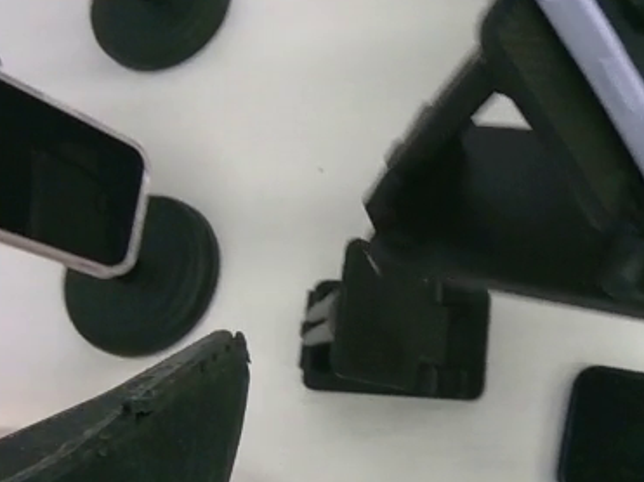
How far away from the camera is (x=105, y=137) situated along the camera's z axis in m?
0.413

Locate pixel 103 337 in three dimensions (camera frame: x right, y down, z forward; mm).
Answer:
(-140, 64, 532)

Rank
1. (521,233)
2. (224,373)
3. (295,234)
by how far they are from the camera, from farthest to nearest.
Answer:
1. (295,234)
2. (521,233)
3. (224,373)

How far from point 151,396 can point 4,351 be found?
50.2cm

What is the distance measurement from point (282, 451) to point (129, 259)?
15.3cm

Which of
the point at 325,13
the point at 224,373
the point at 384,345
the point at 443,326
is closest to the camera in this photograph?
the point at 224,373

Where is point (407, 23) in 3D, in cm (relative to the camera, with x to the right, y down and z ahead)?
(6.1, -15.2, 52.4)

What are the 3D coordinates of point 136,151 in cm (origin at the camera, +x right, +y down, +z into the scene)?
(-9.5, -4.7, 42.4)

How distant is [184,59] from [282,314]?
0.215 meters

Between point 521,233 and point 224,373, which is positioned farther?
point 521,233

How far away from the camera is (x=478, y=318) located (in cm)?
43.7

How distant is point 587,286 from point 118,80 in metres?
0.475

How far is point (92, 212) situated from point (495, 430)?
24.5cm

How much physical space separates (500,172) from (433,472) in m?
0.241

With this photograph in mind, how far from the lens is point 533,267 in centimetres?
22.2

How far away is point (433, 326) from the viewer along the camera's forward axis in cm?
41.9

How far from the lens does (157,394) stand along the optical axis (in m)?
0.115

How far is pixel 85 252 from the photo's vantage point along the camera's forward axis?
391mm

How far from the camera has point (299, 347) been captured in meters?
0.487

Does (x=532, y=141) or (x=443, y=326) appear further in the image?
(x=443, y=326)

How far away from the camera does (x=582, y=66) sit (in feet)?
0.566

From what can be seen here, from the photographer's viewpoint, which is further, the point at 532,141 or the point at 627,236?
the point at 532,141

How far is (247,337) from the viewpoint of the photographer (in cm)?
50.3
